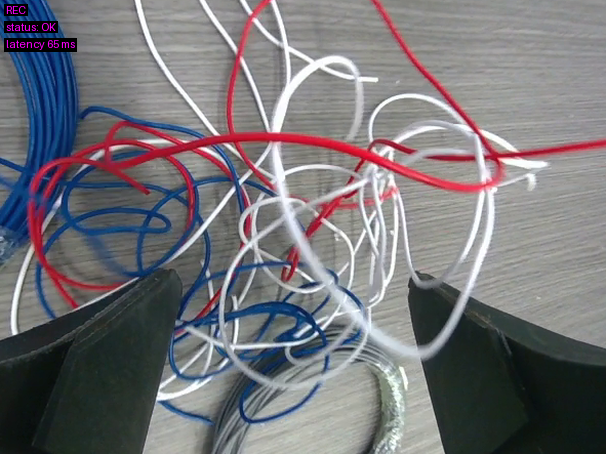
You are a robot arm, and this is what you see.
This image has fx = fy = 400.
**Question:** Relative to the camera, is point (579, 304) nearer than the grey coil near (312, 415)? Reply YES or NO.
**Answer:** NO

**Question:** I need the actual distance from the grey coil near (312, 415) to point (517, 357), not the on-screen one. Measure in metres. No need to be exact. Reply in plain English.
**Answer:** The 3D distance between the grey coil near (312, 415) and point (517, 357) comes to 0.16 m.

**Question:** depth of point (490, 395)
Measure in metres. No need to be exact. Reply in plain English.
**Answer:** Relative to the camera, point (490, 395) sits at a depth of 0.09 m.

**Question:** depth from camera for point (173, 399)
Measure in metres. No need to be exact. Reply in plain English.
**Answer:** Point (173, 399) lies at roughly 0.18 m from the camera.

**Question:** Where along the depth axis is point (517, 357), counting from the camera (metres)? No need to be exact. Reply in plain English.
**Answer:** The camera depth at point (517, 357) is 0.08 m.

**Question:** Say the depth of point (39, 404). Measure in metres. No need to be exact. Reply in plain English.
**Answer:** From where the picture was taken, point (39, 404) is about 0.07 m away.

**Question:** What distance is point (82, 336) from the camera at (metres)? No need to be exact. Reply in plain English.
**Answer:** From the lens, point (82, 336) is about 0.08 m away.

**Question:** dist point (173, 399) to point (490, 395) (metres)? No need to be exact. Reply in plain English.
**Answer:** The straight-line distance between point (173, 399) and point (490, 395) is 0.14 m.

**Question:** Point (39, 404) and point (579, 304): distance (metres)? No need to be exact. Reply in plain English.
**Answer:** Straight-line distance, point (39, 404) to point (579, 304): 0.35 m.

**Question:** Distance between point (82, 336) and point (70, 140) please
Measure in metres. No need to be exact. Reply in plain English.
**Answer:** The Euclidean distance from point (82, 336) to point (70, 140) measures 0.09 m.

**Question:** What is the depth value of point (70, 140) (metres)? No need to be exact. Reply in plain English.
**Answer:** Along the camera's viewing axis, point (70, 140) is 0.14 m out.

